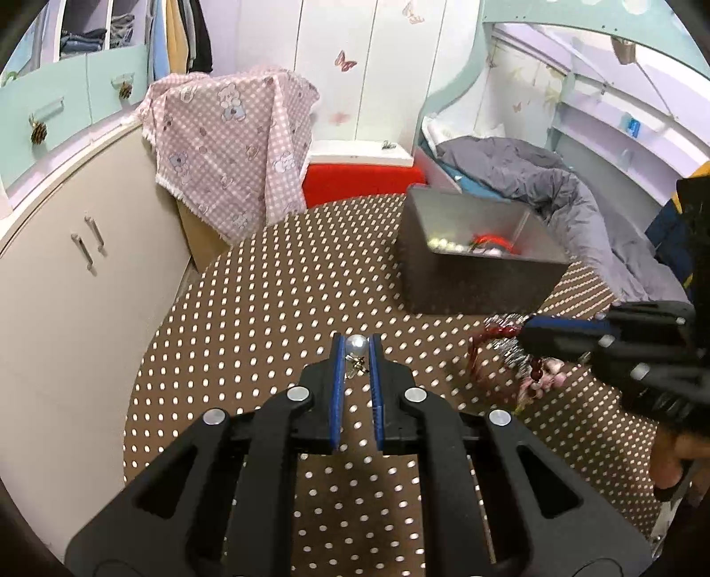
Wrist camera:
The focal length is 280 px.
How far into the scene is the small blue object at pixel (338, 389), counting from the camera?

The camera is 84 mm from the small blue object at pixel (338, 389).

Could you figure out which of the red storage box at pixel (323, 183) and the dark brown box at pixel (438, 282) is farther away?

The farther one is the red storage box.

